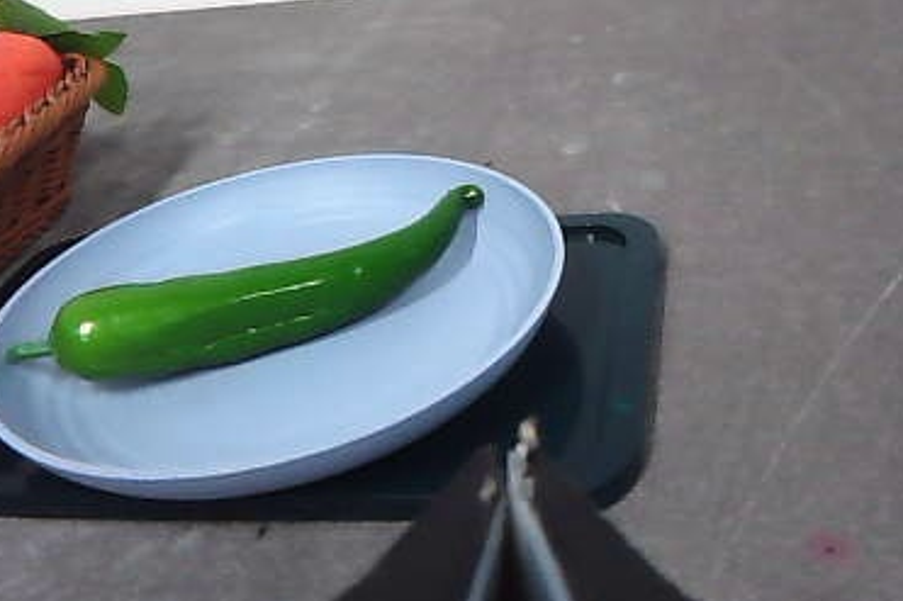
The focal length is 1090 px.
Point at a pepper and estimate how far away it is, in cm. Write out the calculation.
Pixel: (249, 302)
Edge pixels: (56, 357), (445, 247)
Apparent span = sqrt((445 - 56)**2 + (357 - 247)**2) = 404 px
True span ~ 13.8 cm
Depth = focal length * true span / apparent span = 1090 * 13.8 / 404 = 37.2 cm
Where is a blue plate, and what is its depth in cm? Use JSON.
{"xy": [444, 354], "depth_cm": 37.0}
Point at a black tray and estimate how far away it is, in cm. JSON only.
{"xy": [614, 354], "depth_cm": 35.8}
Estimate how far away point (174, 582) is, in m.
0.306
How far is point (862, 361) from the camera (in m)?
0.345
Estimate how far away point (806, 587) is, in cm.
27.4
